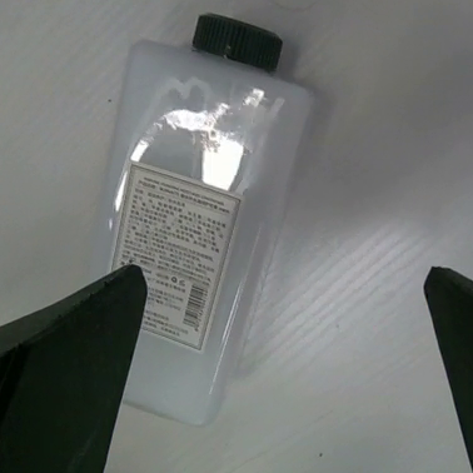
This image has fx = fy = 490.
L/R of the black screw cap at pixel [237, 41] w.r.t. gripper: Left
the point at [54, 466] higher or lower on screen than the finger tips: Lower
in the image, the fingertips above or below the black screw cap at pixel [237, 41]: Below
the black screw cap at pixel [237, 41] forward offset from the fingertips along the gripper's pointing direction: 9.6 centimetres
